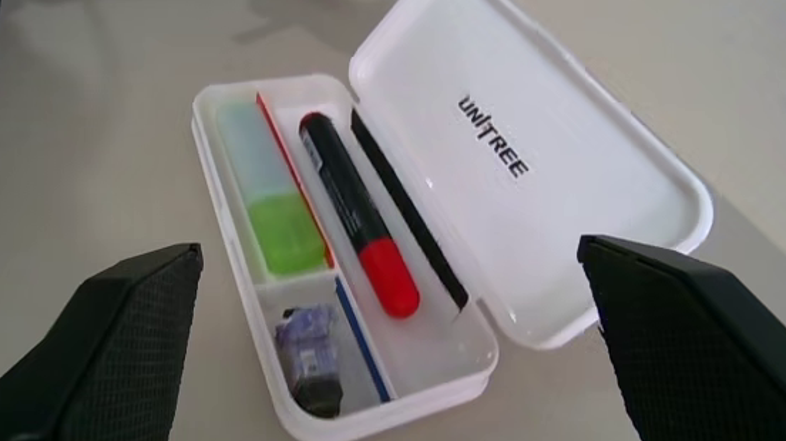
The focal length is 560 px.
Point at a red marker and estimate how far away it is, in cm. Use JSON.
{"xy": [368, 234], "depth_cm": 25.5}
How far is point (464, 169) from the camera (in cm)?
26.7
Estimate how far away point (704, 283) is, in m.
0.073
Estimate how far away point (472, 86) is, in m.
0.279
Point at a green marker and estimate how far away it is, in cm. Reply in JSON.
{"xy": [289, 238], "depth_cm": 24.9}
